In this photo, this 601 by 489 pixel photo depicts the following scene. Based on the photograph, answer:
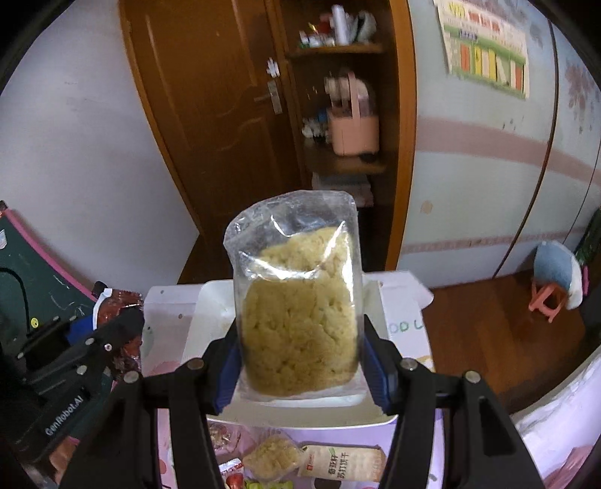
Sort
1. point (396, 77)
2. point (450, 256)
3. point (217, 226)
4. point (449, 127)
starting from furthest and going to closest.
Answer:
point (217, 226)
point (450, 256)
point (449, 127)
point (396, 77)

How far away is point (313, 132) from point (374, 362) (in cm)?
107.3

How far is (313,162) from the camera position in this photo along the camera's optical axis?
79.0 cm

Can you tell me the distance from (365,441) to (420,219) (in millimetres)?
773

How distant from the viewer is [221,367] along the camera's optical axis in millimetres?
75

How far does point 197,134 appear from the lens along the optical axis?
1118mm

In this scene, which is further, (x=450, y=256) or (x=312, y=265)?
(x=450, y=256)

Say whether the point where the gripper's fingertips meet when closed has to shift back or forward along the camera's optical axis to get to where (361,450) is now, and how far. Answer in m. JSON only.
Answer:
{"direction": "forward", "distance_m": 0.104}

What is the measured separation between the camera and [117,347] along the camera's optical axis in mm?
102

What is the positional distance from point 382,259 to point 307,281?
3.092 ft

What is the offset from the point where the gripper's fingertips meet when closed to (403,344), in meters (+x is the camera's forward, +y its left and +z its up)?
(0.217, -0.174, -0.110)

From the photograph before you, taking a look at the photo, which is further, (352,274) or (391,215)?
(391,215)

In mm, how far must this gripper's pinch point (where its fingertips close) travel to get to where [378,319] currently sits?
239

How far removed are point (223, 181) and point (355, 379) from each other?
4.868 feet

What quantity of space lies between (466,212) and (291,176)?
1.00m

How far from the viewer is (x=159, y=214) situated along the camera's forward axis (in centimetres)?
118.8

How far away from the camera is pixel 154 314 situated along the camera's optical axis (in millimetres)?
474

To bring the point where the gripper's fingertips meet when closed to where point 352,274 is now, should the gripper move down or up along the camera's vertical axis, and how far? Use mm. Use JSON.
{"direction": "up", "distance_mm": 30}

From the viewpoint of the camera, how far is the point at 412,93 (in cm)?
44.5

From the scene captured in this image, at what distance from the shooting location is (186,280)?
1401mm

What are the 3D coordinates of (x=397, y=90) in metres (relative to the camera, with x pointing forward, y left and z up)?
(0.452, -0.260, 0.452)

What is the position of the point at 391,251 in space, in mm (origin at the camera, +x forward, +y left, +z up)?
(893, -373, 32)

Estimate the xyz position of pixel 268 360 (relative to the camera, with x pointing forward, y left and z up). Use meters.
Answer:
(0.090, 0.014, -0.043)

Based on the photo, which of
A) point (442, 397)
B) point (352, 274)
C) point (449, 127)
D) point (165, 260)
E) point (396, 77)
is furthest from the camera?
point (165, 260)

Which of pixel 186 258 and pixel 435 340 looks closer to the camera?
pixel 435 340

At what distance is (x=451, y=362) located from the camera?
83.9 cm

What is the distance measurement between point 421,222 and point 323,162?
43.8 cm
